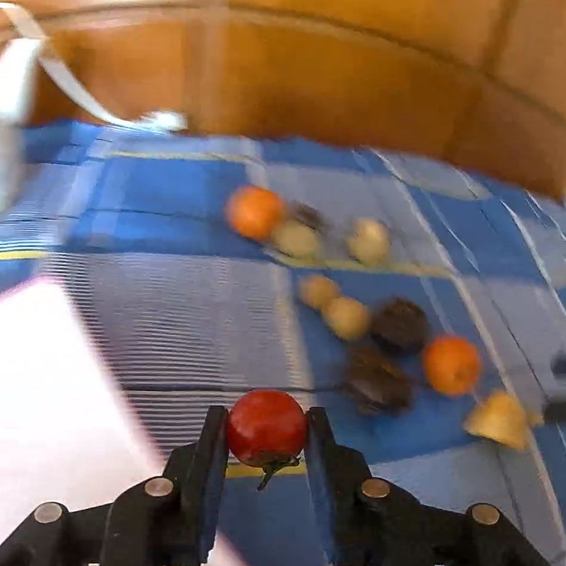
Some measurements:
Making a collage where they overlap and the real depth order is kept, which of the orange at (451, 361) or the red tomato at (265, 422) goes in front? The red tomato
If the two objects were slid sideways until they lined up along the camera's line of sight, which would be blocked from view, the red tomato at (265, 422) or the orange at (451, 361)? The orange
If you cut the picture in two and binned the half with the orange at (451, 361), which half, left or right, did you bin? Right
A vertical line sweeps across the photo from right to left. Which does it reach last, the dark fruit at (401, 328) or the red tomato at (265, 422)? The red tomato
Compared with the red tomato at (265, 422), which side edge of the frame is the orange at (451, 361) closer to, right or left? Right
